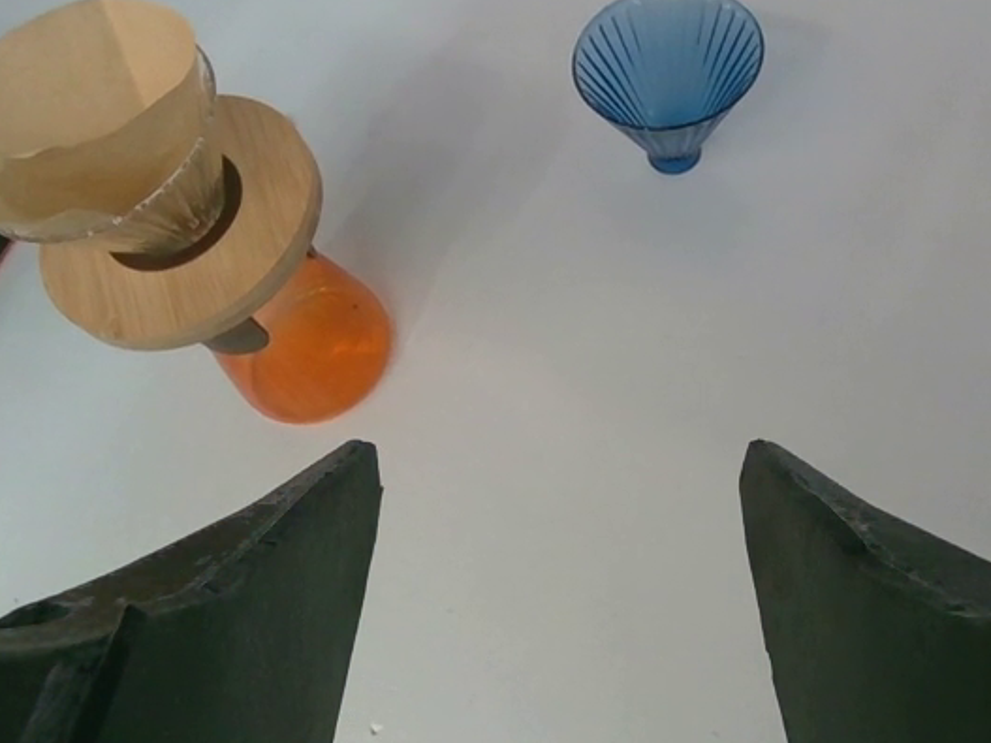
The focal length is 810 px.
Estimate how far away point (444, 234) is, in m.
0.48
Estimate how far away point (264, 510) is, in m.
0.11
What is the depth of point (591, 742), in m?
0.35
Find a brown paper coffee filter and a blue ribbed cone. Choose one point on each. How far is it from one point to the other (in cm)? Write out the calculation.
Brown paper coffee filter: pixel (100, 57), depth ~ 29.9 cm
Blue ribbed cone: pixel (670, 44), depth ~ 43.5 cm
Offset across the image ~ 23.6 cm
Depth offset = 43.5 - 29.9 = 13.6 cm
Distance = sqrt(offset across the image**2 + depth offset**2) = sqrt(23.6**2 + 13.6**2) = 27.2 cm
